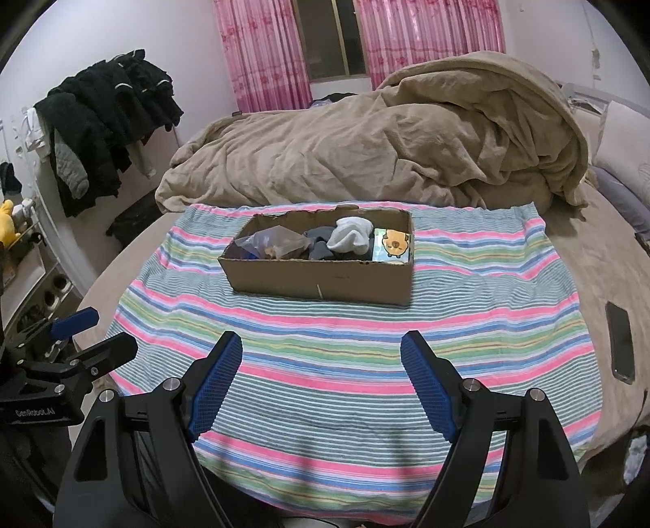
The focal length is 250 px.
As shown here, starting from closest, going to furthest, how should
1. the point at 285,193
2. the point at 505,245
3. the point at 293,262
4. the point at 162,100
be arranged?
1. the point at 293,262
2. the point at 505,245
3. the point at 285,193
4. the point at 162,100

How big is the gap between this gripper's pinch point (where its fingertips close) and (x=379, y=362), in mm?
145

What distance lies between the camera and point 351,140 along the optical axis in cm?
46.1

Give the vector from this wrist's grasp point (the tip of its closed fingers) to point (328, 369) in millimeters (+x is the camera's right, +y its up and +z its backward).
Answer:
(7, -71, -117)

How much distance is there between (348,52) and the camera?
1.976 m

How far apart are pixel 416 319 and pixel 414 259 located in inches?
4.18

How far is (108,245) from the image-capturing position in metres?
1.339

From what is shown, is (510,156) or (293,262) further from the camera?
(510,156)

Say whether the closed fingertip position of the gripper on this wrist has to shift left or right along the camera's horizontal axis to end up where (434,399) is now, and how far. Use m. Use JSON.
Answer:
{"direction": "right", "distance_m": 0.040}

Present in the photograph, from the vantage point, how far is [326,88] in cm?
228.0

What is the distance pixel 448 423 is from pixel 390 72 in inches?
112.06

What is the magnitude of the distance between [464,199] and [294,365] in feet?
1.476

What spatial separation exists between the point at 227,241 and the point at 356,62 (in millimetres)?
2744

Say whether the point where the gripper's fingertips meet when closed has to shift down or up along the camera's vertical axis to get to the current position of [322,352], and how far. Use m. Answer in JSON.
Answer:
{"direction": "down", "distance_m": 0.057}

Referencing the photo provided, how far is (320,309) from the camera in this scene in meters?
0.310

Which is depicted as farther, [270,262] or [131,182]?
[131,182]

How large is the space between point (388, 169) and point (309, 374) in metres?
0.383

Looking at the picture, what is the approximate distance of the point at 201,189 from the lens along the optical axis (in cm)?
66.2

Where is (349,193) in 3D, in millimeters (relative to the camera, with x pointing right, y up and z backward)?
(58, 150, -495)

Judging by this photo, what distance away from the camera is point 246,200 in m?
0.599

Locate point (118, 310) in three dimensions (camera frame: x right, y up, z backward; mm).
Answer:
(-366, -80, -338)

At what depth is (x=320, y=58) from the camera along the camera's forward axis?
6.810 feet

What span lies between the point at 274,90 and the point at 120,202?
2.019 m

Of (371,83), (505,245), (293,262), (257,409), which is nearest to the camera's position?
(257,409)

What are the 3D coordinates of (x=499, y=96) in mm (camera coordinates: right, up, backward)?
(333, 320, -296)

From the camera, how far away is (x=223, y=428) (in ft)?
0.708

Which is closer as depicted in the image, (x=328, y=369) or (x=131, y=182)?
(x=328, y=369)
